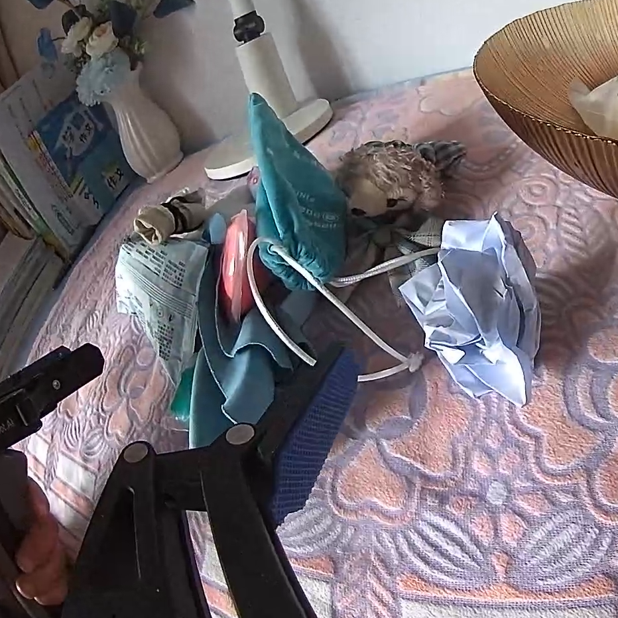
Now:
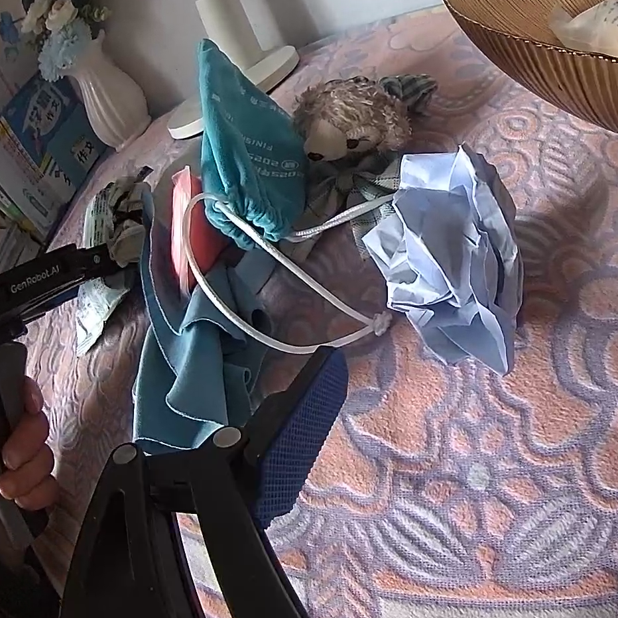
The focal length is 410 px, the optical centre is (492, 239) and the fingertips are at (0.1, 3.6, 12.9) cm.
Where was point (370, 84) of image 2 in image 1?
[408, 150]
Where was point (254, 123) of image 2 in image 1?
[297, 175]
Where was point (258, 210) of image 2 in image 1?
[309, 256]
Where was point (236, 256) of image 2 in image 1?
[281, 295]
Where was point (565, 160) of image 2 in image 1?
[579, 224]
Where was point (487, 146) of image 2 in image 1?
[510, 210]
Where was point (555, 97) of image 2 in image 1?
[571, 171]
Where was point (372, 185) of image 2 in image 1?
[408, 241]
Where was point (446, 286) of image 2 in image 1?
[477, 330]
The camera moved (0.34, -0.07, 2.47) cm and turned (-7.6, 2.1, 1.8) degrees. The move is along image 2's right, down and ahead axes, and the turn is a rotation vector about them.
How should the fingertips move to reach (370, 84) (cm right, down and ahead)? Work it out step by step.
Same point in image 1: (408, 150)
Lens distortion: too large to triangulate
Estimated depth ≈ 17.2 cm
Right of the camera ≈ -5.6 cm
Down from the camera ≈ -7.1 cm
From the fingertips = (right, down, depth) − fingertips = (-5.6, -7.1, 17.2) − (0.1, 3.6, 12.9) = (-5.7, -10.7, 4.3) cm
Between the fingers? no
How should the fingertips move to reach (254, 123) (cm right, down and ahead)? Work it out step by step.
Same point in image 1: (297, 175)
Lens distortion: too large to triangulate
Estimated depth ≈ 18.6 cm
Right of the camera ≈ -12.7 cm
Down from the camera ≈ -6.2 cm
From the fingertips = (right, down, depth) − fingertips = (-12.7, -6.2, 18.6) − (0.1, 3.6, 12.9) = (-12.8, -9.8, 5.7) cm
Between the fingers? no
